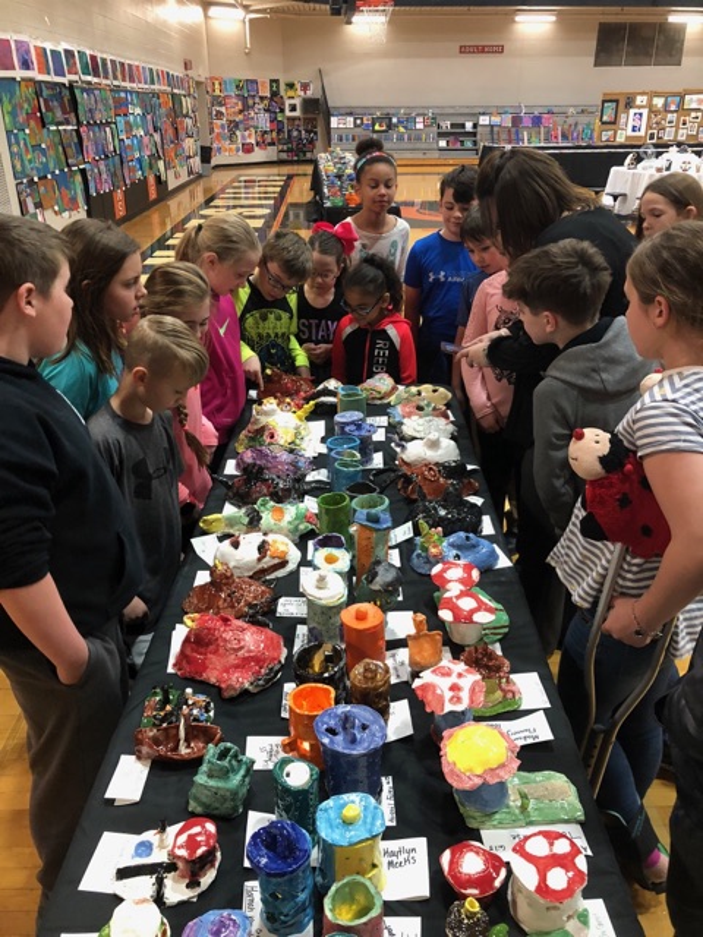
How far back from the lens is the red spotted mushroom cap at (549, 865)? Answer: Approx. 108 centimeters
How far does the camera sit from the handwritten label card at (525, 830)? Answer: Approx. 121 centimeters
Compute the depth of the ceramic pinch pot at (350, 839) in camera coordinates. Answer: Approx. 107 centimeters
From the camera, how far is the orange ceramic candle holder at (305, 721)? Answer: Approx. 127 centimeters
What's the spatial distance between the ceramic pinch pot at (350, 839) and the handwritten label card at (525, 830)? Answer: Approx. 28 centimeters
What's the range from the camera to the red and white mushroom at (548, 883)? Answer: Approx. 106 centimeters
